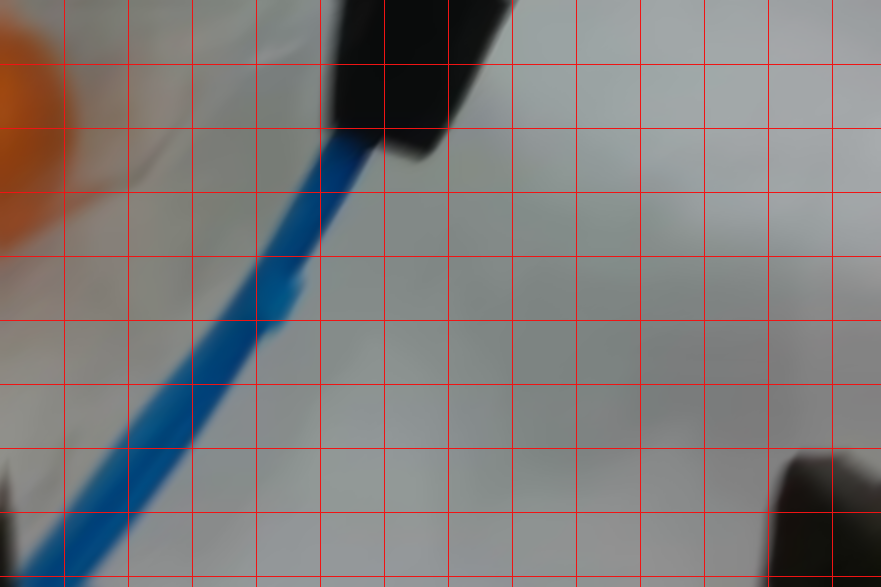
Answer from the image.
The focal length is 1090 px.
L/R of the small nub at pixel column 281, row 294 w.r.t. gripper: Left
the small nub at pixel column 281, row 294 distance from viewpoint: 258 millimeters
